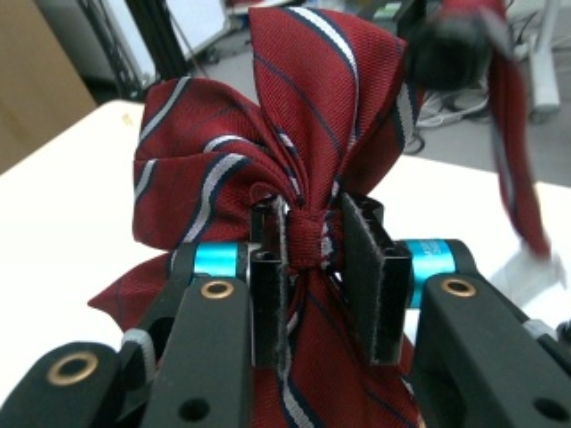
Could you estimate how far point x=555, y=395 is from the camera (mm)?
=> 49 mm
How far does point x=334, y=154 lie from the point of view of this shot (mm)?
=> 100 mm
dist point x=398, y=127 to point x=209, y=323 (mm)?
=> 78 mm
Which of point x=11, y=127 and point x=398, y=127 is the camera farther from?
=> point x=11, y=127
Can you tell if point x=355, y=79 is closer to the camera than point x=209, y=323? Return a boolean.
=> false
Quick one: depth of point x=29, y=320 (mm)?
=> 288 mm
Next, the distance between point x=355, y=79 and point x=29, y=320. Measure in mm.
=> 308 mm
